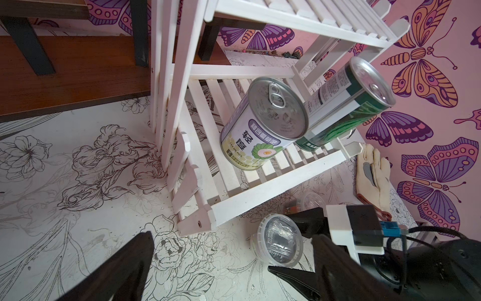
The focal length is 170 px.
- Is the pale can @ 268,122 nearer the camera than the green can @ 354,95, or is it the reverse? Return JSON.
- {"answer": "pale can"}
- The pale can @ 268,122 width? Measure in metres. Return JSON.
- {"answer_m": 0.064}
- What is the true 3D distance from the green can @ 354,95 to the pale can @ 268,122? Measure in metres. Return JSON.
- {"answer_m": 0.123}
